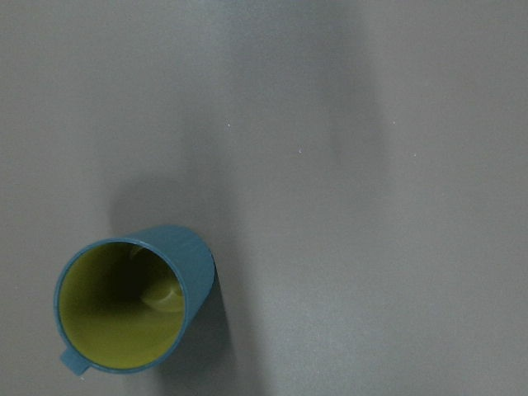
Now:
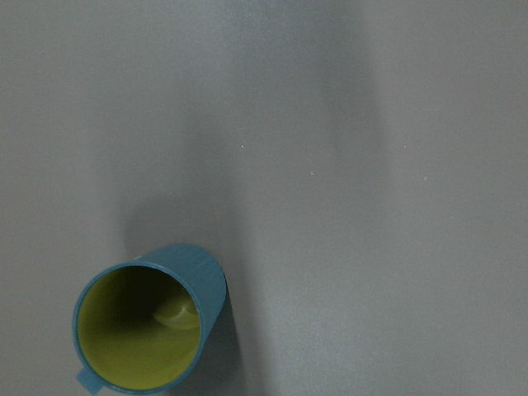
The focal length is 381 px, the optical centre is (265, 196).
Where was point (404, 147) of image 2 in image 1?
[395, 123]
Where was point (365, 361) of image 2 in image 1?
[356, 341]
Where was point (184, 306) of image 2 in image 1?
[172, 289]
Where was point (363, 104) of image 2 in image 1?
[353, 79]
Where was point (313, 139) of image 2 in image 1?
[302, 115]
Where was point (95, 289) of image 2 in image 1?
[77, 266]
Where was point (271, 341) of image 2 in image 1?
[261, 322]
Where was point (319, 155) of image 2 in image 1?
[309, 132]
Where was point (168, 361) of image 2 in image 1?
[154, 341]
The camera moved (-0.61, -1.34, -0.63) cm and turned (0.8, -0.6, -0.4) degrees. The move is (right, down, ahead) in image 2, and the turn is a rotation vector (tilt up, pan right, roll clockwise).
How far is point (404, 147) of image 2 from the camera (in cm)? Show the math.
In image 1: (395, 123)
Lens distortion: small
Without the rotation = (395, 123) rotated by (-0.8, 0.6, 0.4) degrees = (400, 129)
Parallax in y = 129 - 147 = -18 px
Pixels from centre = 129 - 196 = -67 px
Depth = (focal length × move down - pixels from centre × move ahead) / parallax = (381 × (-1.34) - (-67) × (-0.63)) / (-18) = (-510.54 - 42.21) / (-18) = -552.75 / (-18) = 30.7 cm
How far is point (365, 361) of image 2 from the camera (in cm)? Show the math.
In image 1: (356, 341)
Lens distortion: small
Without the rotation = (356, 341) rotated by (-0.8, 0.6, 0.4) degrees = (360, 348)
Parallax in y = 348 - 361 = -13 px
Pixels from centre = 348 - 196 = 152 px
Depth = (focal length × move down - pixels from centre × move ahead) / parallax = (381 × (-1.34) - 152 × (-0.63)) / (-13) = (-510.54 - (-95.76)) / (-13) = -414.78 / (-13) = 31.9 cm
